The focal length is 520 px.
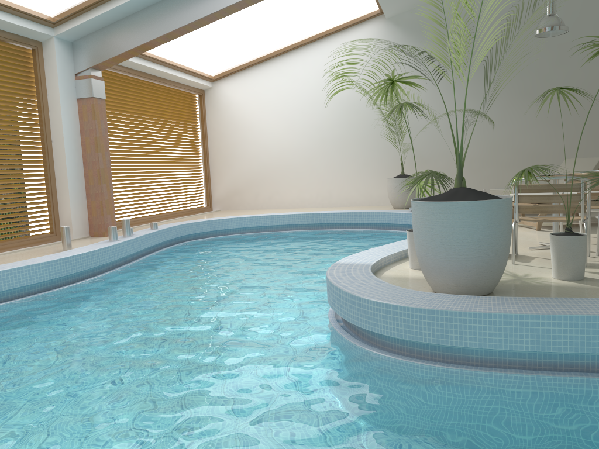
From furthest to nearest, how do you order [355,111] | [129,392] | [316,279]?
[355,111] > [316,279] > [129,392]

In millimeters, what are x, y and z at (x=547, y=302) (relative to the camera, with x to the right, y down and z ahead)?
(1389, 437, 2901)

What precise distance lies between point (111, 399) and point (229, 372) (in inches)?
25.6

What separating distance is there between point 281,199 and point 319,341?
927cm

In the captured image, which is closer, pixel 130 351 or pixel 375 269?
pixel 130 351

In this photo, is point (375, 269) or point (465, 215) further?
point (375, 269)

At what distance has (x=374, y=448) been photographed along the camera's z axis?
6.93 feet

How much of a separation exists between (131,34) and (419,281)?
6.06m

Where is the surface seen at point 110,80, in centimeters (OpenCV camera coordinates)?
(-355, -270, 977)

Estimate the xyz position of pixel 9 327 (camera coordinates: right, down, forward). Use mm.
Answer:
(-2364, 835, 4222)

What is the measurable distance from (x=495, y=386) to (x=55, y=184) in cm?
728

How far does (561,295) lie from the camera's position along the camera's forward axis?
3338 millimetres

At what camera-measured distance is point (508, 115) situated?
1099 cm

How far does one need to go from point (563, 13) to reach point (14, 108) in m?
10.3

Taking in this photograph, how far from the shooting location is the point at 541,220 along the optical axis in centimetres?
448

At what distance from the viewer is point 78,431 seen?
239 centimetres

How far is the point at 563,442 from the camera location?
208cm

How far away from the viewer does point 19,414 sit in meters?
2.60

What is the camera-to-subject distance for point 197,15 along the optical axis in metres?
7.43

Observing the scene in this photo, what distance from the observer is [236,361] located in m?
3.18

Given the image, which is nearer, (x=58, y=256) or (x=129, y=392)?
(x=129, y=392)

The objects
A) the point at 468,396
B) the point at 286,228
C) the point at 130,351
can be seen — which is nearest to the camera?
the point at 468,396

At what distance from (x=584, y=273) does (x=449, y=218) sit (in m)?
1.29
